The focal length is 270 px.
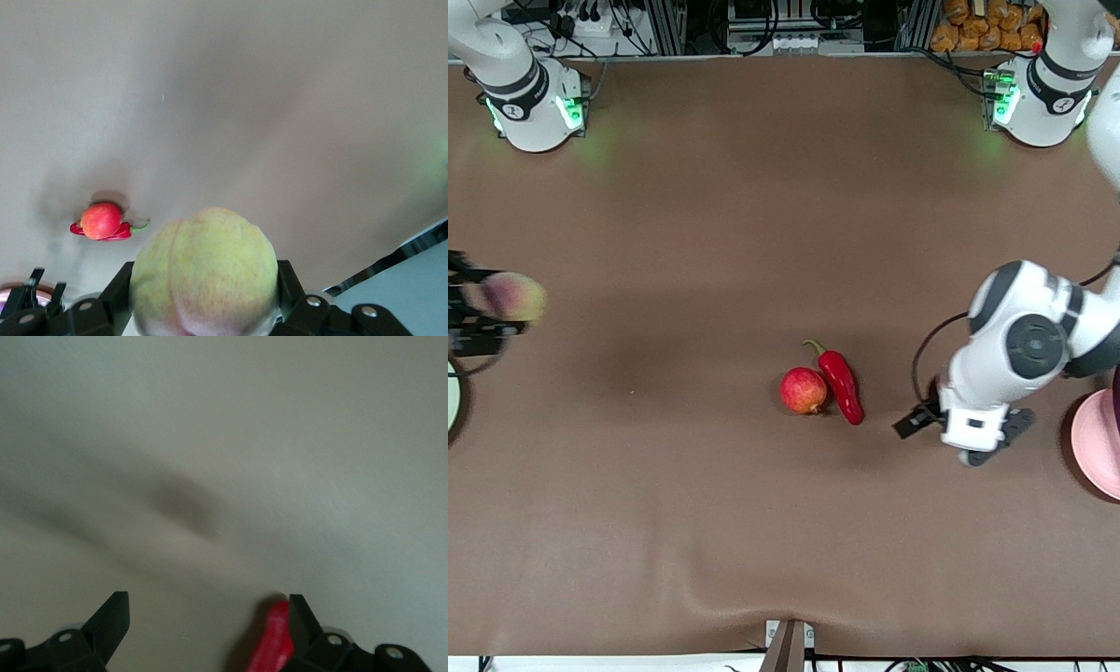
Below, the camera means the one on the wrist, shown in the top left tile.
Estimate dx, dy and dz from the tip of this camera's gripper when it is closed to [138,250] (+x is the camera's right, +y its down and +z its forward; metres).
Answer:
(-0.212, 0.147, 0.525)

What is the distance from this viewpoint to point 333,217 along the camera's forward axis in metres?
0.642

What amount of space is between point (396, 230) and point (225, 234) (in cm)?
72.3

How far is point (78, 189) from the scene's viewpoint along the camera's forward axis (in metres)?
0.546

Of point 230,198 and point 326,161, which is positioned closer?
point 326,161

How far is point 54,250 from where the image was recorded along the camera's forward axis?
26.27 inches

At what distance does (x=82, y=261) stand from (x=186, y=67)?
23.37 inches

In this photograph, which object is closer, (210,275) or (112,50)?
(210,275)

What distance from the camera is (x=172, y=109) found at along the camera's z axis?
0.438m

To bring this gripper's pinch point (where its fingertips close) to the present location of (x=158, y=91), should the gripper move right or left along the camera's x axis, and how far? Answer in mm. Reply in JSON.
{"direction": "left", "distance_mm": 93}

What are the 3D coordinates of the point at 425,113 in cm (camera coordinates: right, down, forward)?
(34.2, -9.5, 45.9)

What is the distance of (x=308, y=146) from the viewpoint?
49.8cm

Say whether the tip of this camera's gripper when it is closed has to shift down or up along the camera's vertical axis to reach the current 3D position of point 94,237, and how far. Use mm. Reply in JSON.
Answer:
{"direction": "down", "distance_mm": 74}

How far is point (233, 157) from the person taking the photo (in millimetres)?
510

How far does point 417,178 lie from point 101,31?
2.102 feet

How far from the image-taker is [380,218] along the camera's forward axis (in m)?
0.653

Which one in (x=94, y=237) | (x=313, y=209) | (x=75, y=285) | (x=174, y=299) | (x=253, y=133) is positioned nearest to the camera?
(x=174, y=299)

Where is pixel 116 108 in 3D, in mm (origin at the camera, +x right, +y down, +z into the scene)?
(-176, -98, 434)

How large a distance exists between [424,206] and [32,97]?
819mm

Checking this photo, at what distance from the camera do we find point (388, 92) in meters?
0.431

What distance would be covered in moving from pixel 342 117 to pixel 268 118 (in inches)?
4.95

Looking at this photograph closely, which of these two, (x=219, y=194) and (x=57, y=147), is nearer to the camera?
(x=57, y=147)

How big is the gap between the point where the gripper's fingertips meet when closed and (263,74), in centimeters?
32.1

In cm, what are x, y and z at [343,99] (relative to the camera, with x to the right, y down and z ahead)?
(19.1, -11.2, 43.7)

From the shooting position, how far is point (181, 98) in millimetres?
426

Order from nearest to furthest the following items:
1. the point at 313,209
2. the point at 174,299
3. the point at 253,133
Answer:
1. the point at 174,299
2. the point at 253,133
3. the point at 313,209

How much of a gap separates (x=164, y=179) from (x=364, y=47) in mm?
406
